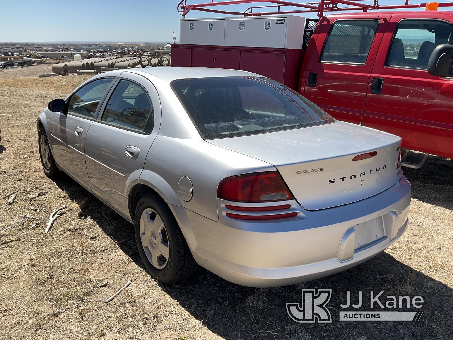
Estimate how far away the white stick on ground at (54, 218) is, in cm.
416.4
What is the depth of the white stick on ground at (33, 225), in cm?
398.6
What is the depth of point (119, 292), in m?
2.873
